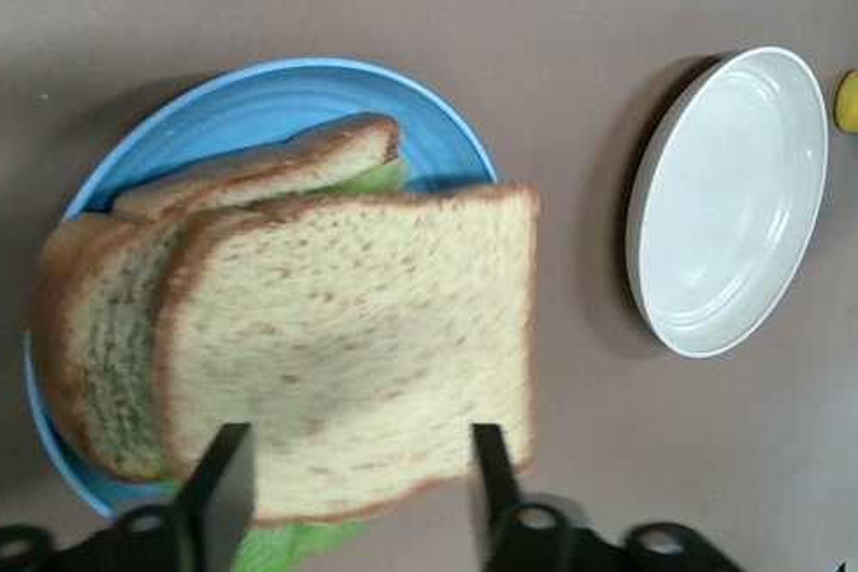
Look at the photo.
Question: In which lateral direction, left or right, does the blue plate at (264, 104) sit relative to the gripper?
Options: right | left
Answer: left

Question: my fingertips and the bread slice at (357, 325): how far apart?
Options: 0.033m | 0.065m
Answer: 0.065m

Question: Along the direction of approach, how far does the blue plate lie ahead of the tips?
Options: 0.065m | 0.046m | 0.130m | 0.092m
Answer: 0.092m

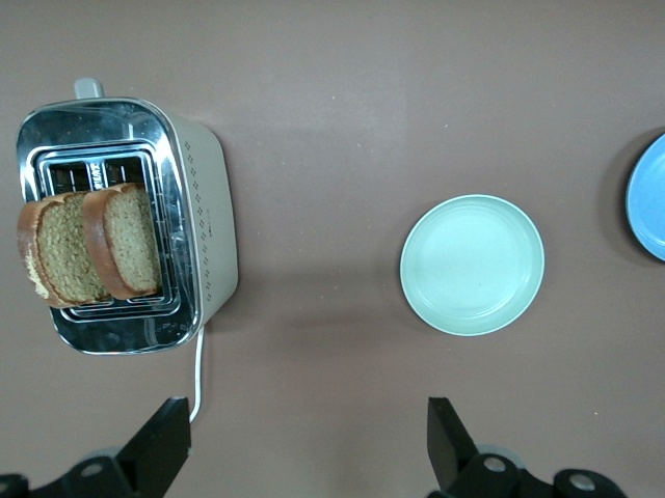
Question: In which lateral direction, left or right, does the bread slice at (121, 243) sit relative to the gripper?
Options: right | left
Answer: left

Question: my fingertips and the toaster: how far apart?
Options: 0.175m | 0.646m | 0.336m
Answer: 0.336m

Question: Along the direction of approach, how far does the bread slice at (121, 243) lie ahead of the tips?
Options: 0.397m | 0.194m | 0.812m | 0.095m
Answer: 0.194m

